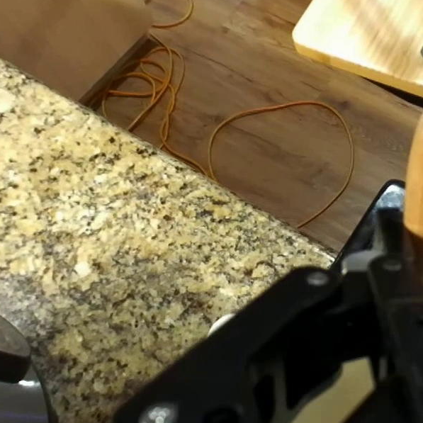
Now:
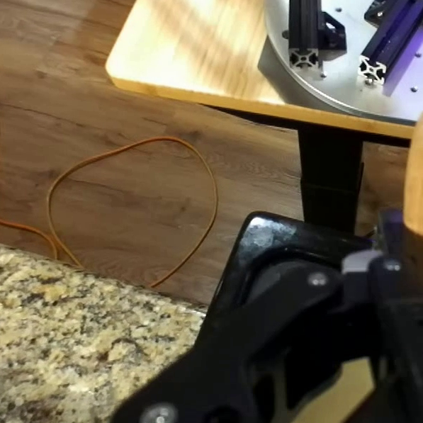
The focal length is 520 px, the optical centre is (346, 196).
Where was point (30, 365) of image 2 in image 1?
[194, 264]
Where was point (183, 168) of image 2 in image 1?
[328, 133]
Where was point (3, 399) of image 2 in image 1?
[172, 286]
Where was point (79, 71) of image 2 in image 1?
[255, 31]
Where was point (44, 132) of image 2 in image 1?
[218, 80]
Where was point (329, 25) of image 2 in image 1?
out of view
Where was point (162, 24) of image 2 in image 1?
[345, 1]
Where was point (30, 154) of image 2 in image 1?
[204, 98]
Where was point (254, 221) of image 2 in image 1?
[390, 188]
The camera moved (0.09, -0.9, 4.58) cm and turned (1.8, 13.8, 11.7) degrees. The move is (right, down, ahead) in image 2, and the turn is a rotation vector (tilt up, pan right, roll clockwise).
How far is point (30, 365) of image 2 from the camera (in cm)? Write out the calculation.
Match in image 1: (194, 264)
Lens distortion: small
With the camera's turn undone = (194, 264) rotated by (-1.8, -13.8, -11.7) degrees = (66, 335)
Disparity in x = 66 - 30 = 36 px
Pixels from centre = 66 - 346 = -280 px
Depth = (focal length * move right - pixels from centre * move ahead) / disparity = (520 * 0.09 - (-280) * 4.58) / 36 = (46.8 - (-1282.4)) / 36 = 1329.2 / 36 = 36.9 cm
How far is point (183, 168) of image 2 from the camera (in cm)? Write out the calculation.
Match in image 1: (328, 133)
Lens distortion: small
With the camera's turn undone = (328, 133) rotated by (-1.8, -13.8, -11.7) degrees = (189, 166)
Disparity in x = 189 - 183 = 6 px, too small to triangulate
Estimated depth ~ 139.5 cm
